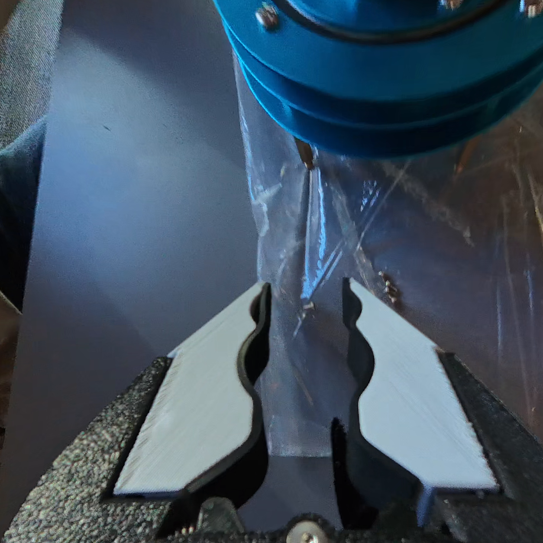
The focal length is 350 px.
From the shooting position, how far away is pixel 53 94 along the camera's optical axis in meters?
0.241

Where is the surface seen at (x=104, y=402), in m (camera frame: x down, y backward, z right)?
(0.070, -0.181, -0.083)

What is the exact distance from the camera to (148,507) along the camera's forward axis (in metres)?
0.057

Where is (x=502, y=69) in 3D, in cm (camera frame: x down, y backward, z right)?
(-5.1, -9.2, 6.1)

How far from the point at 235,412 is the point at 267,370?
9.0 cm

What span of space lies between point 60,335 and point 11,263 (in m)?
0.289

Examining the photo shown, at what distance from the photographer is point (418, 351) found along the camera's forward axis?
8.8 cm

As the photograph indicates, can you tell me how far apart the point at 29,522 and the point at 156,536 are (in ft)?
0.073

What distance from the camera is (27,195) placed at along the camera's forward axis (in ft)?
1.455

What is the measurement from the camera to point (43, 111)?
133.8 cm

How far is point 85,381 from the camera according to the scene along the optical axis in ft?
0.613

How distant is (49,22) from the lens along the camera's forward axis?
142.5cm

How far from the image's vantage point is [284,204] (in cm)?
18.1

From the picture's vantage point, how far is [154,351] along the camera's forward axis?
0.593 feet

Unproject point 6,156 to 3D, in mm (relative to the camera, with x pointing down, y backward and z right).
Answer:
(-121, -466, -298)
